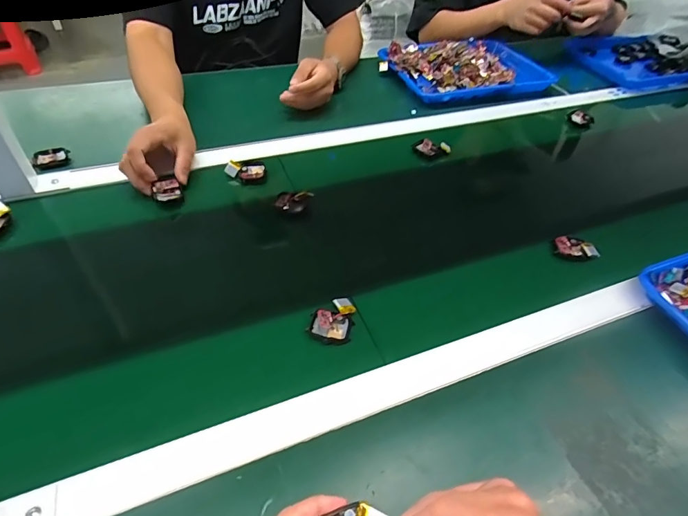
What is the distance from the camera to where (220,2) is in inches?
34.47

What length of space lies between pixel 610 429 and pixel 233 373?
0.396 m

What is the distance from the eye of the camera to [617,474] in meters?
0.368

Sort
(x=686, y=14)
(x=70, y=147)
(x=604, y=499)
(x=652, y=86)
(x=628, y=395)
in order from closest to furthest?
(x=604, y=499) → (x=628, y=395) → (x=70, y=147) → (x=652, y=86) → (x=686, y=14)

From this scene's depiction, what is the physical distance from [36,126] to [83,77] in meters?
2.038

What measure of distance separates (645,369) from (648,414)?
0.170 ft

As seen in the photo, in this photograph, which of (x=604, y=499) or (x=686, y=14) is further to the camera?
(x=686, y=14)

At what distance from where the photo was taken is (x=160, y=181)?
1.958 feet

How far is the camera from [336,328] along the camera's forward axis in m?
0.444

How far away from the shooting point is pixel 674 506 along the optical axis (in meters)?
0.350

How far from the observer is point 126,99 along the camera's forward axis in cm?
78.0

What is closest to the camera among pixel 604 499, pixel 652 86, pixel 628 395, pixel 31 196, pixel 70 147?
pixel 604 499

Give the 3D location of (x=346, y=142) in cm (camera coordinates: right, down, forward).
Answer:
(0.5, -18.4, 67.8)

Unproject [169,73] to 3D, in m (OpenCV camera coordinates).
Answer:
(-0.293, -0.310, 0.721)

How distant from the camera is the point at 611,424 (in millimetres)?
394

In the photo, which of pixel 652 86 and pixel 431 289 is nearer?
pixel 431 289

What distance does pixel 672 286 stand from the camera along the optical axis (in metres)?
0.505

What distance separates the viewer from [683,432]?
15.64 inches

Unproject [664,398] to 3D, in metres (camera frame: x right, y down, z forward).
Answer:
(0.326, 0.142, 0.422)

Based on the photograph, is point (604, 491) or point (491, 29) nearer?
point (604, 491)

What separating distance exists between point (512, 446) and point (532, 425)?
0.096ft

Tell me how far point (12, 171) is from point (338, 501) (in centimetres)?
55.6

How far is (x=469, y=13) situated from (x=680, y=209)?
62.2 cm
